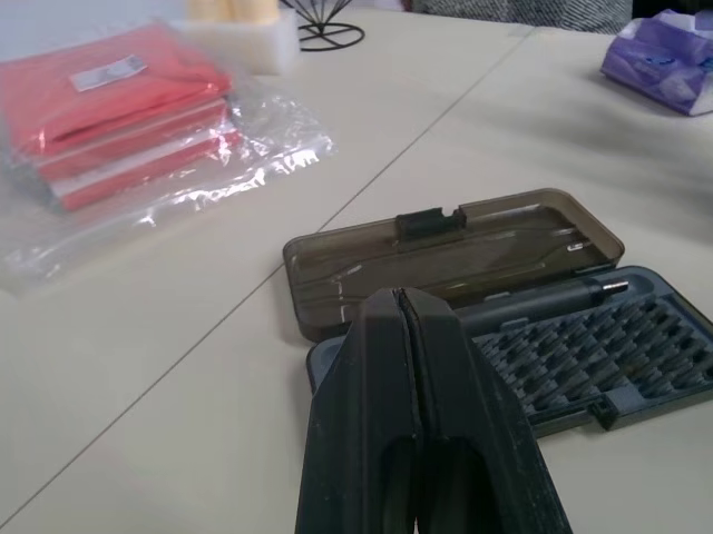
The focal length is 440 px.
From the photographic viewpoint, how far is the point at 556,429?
0.194 metres

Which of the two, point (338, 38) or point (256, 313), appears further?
point (338, 38)

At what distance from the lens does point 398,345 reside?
7.0 centimetres

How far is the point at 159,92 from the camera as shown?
34.2 centimetres

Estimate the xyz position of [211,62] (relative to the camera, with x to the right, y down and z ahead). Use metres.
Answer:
(-0.127, -0.183, 0.379)

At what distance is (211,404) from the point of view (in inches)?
8.48

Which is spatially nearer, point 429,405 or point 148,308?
point 429,405

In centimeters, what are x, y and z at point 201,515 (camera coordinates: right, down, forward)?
(-6.3, 9.9, 17.7)

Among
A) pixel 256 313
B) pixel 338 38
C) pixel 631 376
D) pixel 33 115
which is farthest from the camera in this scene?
pixel 338 38

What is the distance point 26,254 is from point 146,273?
0.083 meters

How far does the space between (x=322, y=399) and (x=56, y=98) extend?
38.4cm

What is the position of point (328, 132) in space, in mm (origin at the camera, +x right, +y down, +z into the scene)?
(-27, -132, 415)

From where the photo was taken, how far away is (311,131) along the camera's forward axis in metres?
0.408

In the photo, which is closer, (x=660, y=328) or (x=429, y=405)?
(x=429, y=405)

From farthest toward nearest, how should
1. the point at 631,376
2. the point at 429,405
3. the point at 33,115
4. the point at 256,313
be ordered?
the point at 33,115 → the point at 256,313 → the point at 631,376 → the point at 429,405

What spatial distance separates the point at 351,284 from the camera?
0.258 metres

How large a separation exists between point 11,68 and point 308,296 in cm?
35.7

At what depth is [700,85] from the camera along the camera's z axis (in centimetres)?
40.3

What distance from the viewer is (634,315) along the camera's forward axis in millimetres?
222

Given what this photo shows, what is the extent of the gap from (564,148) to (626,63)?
17.1cm

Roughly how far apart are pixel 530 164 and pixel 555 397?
23.4 centimetres

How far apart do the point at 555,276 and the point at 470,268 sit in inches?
1.91

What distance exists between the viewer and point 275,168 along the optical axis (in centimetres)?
36.6
